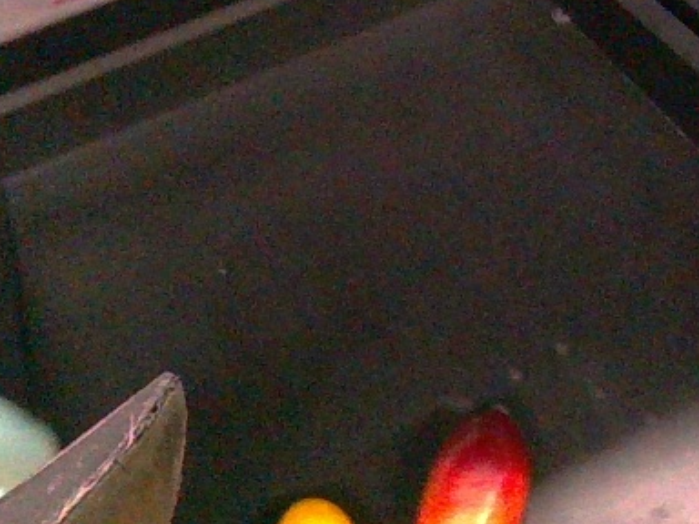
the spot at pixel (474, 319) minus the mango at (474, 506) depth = 131 millimetres.
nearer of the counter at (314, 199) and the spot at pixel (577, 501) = The spot at pixel (577, 501).
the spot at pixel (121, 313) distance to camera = 621 millimetres.
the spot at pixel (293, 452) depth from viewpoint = 511 millimetres.
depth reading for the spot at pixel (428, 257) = 579 millimetres.
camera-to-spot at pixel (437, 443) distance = 486 millimetres.
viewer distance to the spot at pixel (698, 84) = 546 millimetres.
